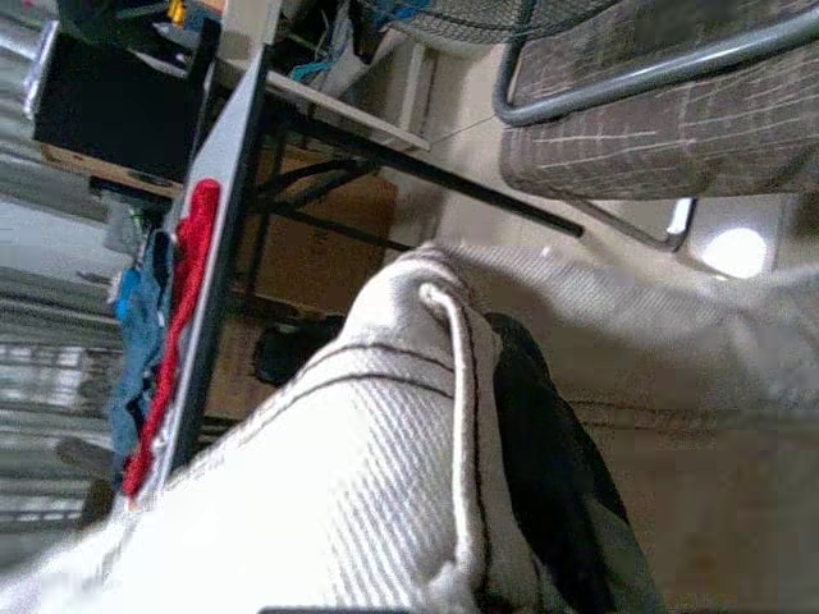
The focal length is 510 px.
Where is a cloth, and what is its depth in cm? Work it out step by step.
Location: (195, 230)
Edges: (141, 483), (206, 179)
Size in the image = √((206 − 141)² + (483 − 179)²) = 311 px
Real size ≈ 44.4 cm
Distance from the camera = focal length × real size / size in the image = 510 × 44.4 / 311 = 72.8 cm
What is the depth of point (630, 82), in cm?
47.7
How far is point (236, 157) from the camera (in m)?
0.696
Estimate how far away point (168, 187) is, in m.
1.346
